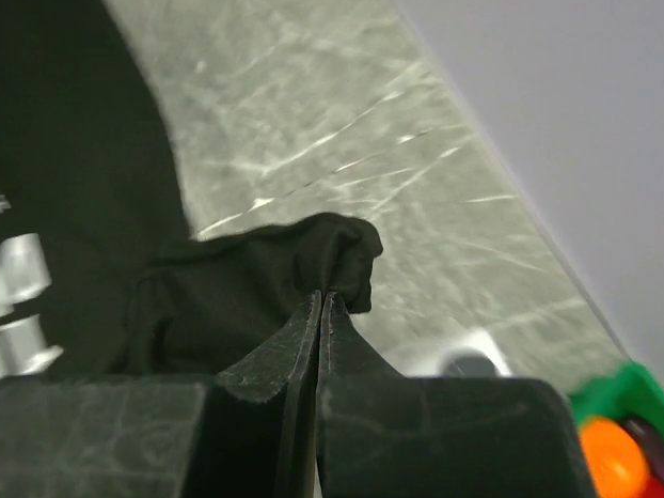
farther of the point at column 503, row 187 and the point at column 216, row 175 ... The point at column 503, row 187.
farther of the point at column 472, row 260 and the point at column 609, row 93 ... The point at column 472, row 260.
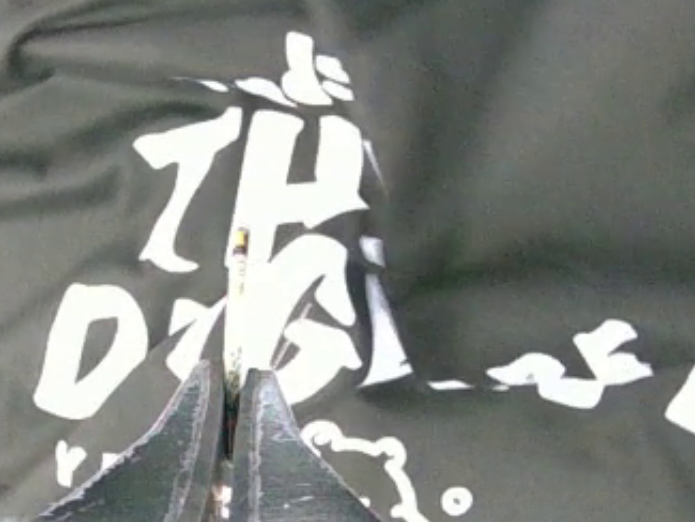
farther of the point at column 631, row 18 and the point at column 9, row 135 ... The point at column 9, row 135.
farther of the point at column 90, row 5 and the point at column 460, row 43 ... The point at column 90, row 5.
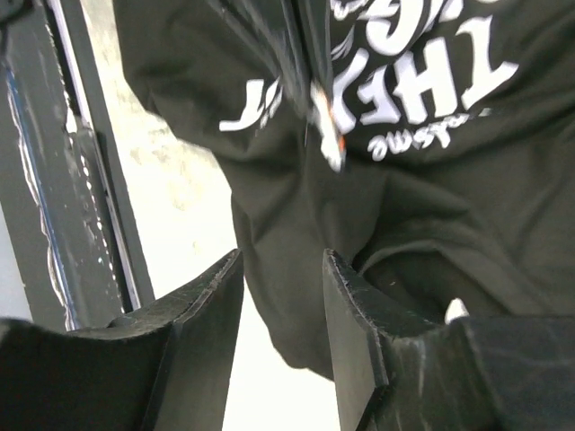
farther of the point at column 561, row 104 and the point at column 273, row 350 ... The point at column 273, row 350.
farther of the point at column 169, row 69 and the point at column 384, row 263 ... The point at column 169, row 69.
